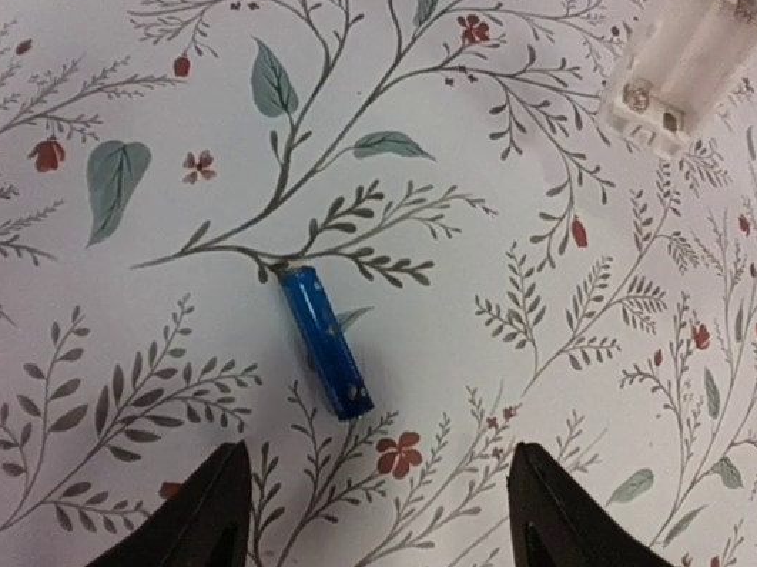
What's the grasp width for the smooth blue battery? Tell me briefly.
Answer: Roughly 1.1 cm.
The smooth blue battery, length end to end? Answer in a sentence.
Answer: I make the smooth blue battery about 4.3 cm.
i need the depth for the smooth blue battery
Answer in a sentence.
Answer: It's roughly 12.7 cm from the lens.
